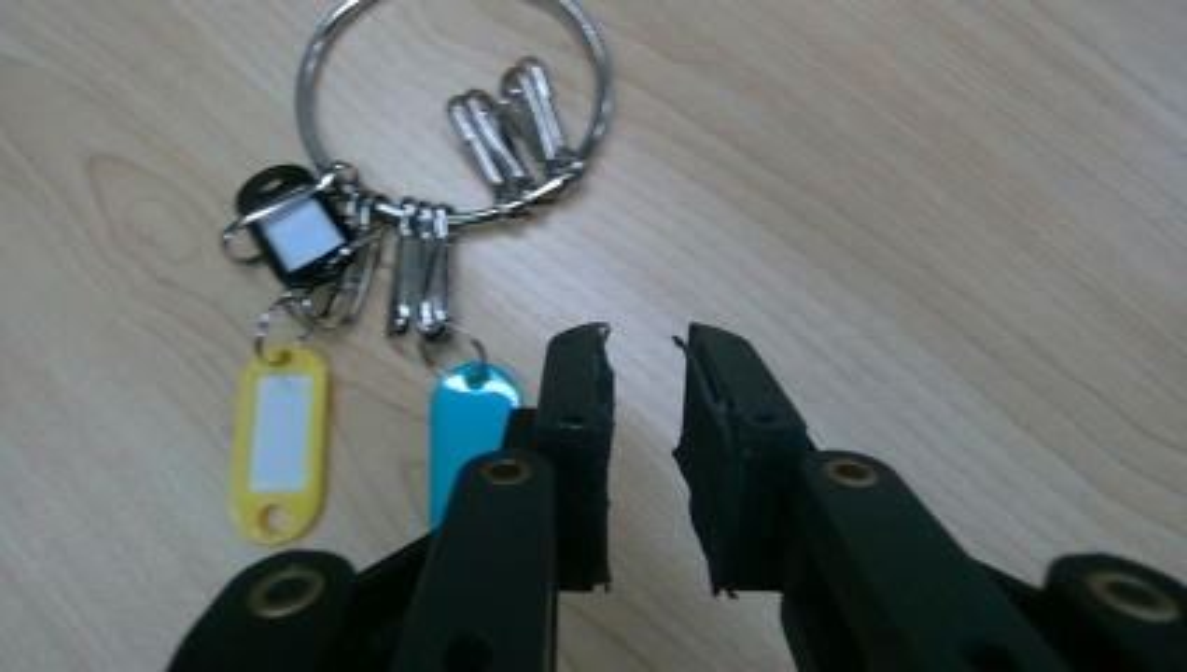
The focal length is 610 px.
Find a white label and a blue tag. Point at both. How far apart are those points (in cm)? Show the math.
White label: at (278, 474), depth ~ 14.3 cm
Blue tag: at (477, 396), depth ~ 14.7 cm
Offset in the image plane ~ 5.0 cm
Depth offset = 14.7 - 14.3 = 0.4 cm
Straight-line distance = sqrt(offset in the image plane**2 + depth offset**2) = sqrt(5.0**2 + 0.4**2) = 5.0 cm
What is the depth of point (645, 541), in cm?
14.2
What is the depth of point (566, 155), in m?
0.164
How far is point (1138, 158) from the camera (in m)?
0.166
